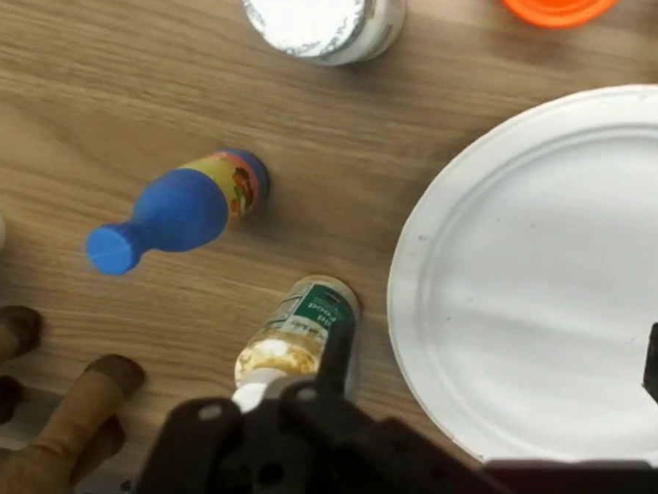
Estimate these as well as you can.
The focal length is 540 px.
A person stands in front of the camera, facing it. Which of their hands, right or left, is nearer to the blue bottle at (213, 189)?
right
Should the operator aim the camera further left or right to frame the round white plate at (641, 208) in the middle?
right
Should a centred tool travel away from or towards the left side of the frame to grab the round white plate at (641, 208)?
away from
